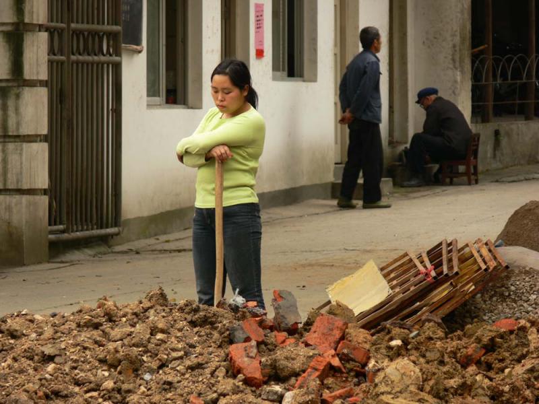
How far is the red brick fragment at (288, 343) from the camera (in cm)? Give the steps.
Edges: (279, 344), (296, 339)
Actual size ≈ 7.8 cm
Size in pixels = √((296 − 279)² + (344 − 339)²) = 18 px
Focal length ≈ 2320 px
Depth = focal length × actual size / size in pixels = 2320 × 7.8 / 18 = 1005.3 cm
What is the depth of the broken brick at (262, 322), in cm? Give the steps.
Edges: (253, 318), (274, 326)
Actual size ≈ 11.1 cm
Size in pixels = √((274 − 253)² + (326 − 318)²) = 22 px
Depth = focal length × actual size / size in pixels = 2320 × 11.1 / 22 = 1170.5 cm
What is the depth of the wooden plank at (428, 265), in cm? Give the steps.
Edges: (425, 251), (432, 278)
Actual size ≈ 15.4 cm
Size in pixels = √((432 − 425)² + (278 − 251)²) = 28 px
Depth = focal length × actual size / size in pixels = 2320 × 15.4 / 28 = 1276.0 cm
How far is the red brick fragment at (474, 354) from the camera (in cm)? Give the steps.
Edges: (461, 365), (481, 346)
Actual size ≈ 12.4 cm
Size in pixels = √((481 − 461)² + (365 − 346)²) = 28 px
Depth = focal length × actual size / size in pixels = 2320 × 12.4 / 28 = 1027.4 cm
